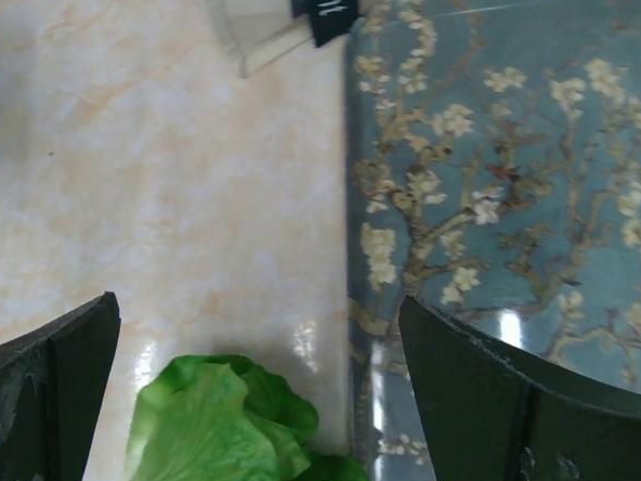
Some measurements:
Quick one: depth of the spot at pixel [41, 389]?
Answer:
9.1 cm
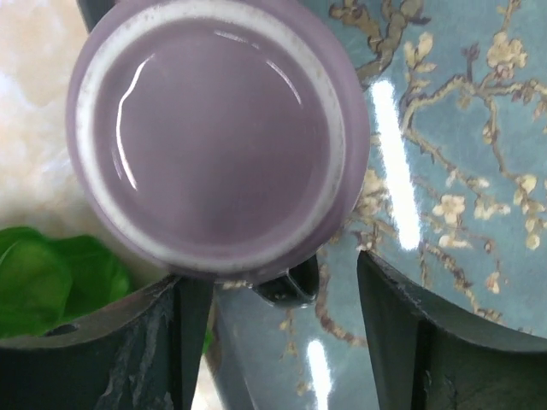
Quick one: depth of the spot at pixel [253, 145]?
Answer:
9.8 cm
